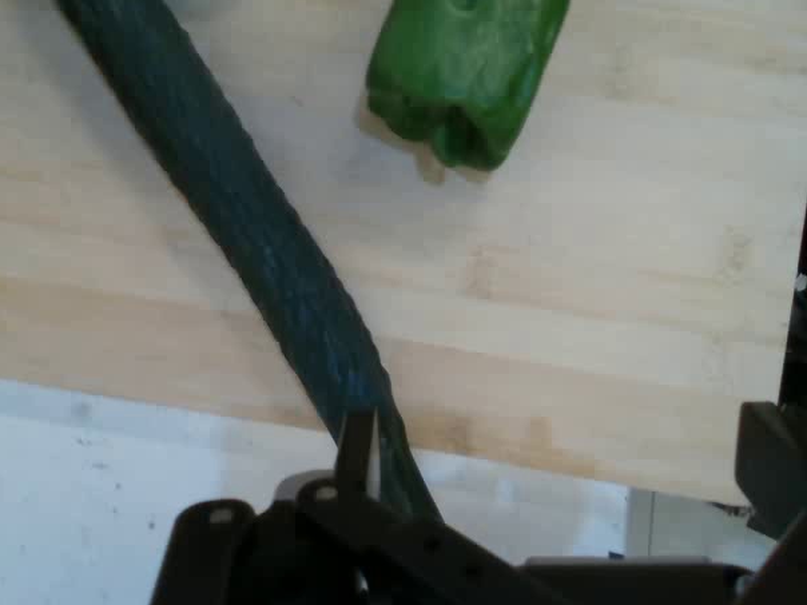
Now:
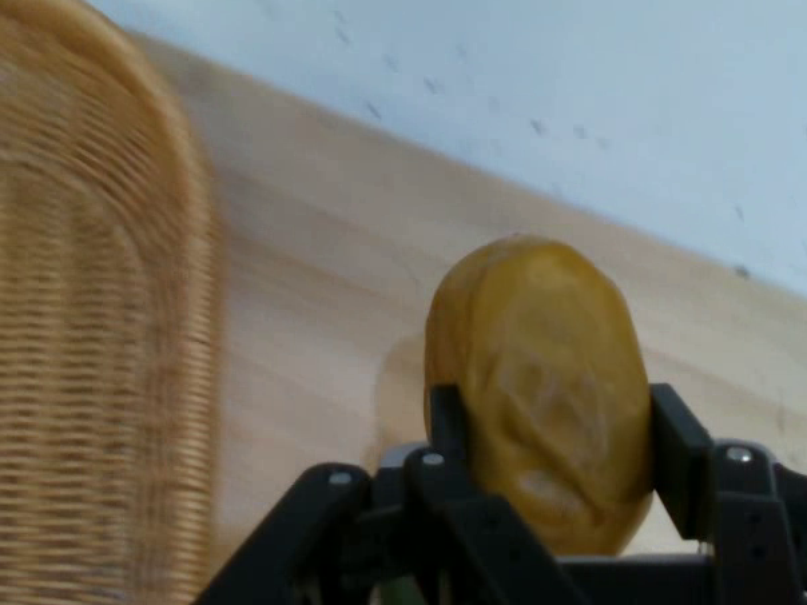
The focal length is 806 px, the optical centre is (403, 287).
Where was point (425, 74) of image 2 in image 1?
out of view
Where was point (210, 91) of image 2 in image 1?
out of view
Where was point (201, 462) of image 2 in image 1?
out of view
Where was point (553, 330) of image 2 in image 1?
out of view
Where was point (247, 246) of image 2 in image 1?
out of view
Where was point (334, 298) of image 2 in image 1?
out of view
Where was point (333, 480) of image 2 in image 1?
on the gripper
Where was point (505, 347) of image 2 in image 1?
out of view
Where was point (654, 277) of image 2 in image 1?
out of view
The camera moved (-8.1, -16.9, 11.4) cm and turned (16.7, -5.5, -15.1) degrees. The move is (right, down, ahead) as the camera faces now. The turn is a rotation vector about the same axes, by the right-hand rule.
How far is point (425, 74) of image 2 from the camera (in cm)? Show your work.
Match in image 1: out of view, so can't triangulate
Estimated depth ≈ 38.9 cm
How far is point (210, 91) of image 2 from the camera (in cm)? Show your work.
Match in image 1: out of view, so can't triangulate
Estimated depth ≈ 38.7 cm
